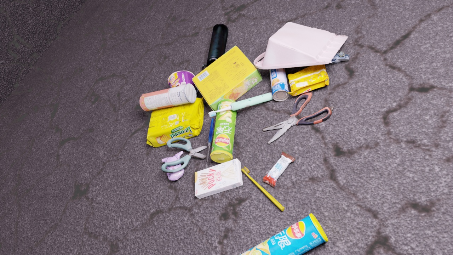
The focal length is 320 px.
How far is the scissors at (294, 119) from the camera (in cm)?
99.0
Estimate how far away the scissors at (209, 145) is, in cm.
105.9
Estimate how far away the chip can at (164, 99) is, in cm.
120.5
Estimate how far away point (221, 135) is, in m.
1.035
